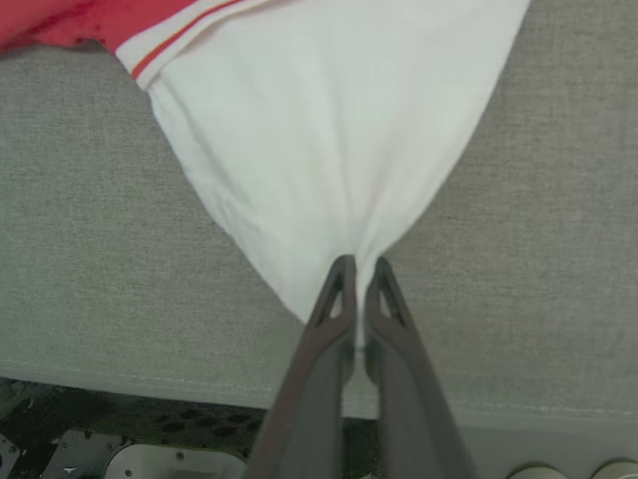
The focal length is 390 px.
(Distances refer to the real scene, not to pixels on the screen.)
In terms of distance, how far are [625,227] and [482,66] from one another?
81 millimetres

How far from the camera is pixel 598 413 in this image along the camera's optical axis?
142mm

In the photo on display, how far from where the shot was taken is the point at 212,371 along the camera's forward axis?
6.89 inches

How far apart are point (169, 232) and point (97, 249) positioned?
36mm

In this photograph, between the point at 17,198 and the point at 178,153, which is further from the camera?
the point at 17,198

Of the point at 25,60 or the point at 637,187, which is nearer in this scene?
the point at 637,187

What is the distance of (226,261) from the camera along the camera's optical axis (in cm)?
16.8

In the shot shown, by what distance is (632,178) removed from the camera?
13.2cm

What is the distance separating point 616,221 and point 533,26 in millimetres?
79

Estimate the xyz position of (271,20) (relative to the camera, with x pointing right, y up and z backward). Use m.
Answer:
(-0.017, 0.080, -0.144)

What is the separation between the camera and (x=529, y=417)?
0.149m

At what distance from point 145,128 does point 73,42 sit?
1.83 inches

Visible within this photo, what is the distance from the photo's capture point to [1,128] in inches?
7.23

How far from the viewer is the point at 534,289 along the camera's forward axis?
14.3 cm

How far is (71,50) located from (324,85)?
0.373ft

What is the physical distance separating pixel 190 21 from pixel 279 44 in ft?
0.118

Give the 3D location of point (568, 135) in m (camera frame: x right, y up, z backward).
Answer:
(0.093, 0.039, -0.136)

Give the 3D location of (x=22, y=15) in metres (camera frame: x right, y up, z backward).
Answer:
(-0.122, 0.092, -0.169)

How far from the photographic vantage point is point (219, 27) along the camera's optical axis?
0.489 feet

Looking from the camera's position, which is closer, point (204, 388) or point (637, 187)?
point (637, 187)

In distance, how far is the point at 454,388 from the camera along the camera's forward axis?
153 mm
